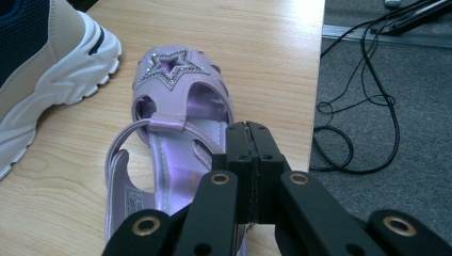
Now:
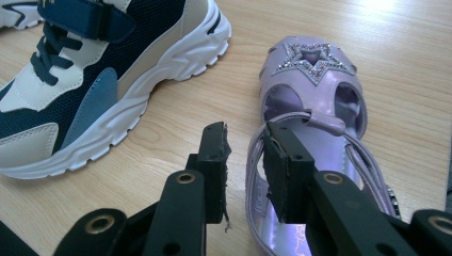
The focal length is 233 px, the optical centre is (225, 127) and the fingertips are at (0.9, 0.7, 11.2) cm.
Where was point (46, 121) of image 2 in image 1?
out of view
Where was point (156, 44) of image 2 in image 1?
[22, 71]
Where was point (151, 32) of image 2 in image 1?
[12, 61]
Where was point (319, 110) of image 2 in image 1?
[169, 112]
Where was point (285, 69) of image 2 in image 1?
[145, 80]
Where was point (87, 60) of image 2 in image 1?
out of view
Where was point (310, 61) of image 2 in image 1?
[168, 68]
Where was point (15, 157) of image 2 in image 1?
out of view
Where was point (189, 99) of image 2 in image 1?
[80, 121]
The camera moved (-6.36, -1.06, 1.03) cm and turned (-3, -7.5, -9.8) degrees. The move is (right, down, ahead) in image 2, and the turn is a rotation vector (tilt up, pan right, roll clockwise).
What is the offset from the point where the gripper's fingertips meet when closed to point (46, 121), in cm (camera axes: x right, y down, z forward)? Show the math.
Same point in image 1: out of view, so can't triangulate
Depth ≈ 15.1 cm
Right of the camera ≈ -11.8 cm
Down from the camera ≈ -0.4 cm
From the fingertips = (right, down, depth) − fingertips = (-11.8, -0.4, 15.1) − (0.9, 0.7, 11.2) = (-12.7, -1.1, 3.9) cm
Between the fingers? no
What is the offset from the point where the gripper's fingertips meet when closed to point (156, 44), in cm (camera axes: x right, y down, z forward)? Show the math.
Same point in image 1: (22, 71)
Lens distortion: small
Without the rotation = (22, 71) rotated by (3, 7.5, 9.8) degrees = (80, 35)
Shift in x = 80 − 156 = -76 px
Pixels from centre = 80 − 225 = -145 px
Depth = (focal length × move right − pixels from centre × move ahead) / shift = (233 × (-6.36) − (-145) × 1.03) / (-76) = (-1481.88 − (-149.35)) / (-76) = -1332.53 / (-76) = 17.5 cm
Right of the camera = (x − centre x) × depth / focal length = (156 − 225) × 17.5 / 233 = -5.2 cm
Down from the camera = (y − centre y) × depth / focal length = (44 − 127) × 17.5 / 233 = -6.2 cm
From the fingertips = (right, down, depth) − fingertips = (-5.2, -6.2, 17.5) − (0.9, 0.7, 11.2) = (-6.1, -6.9, 6.3) cm
Between the fingers? no
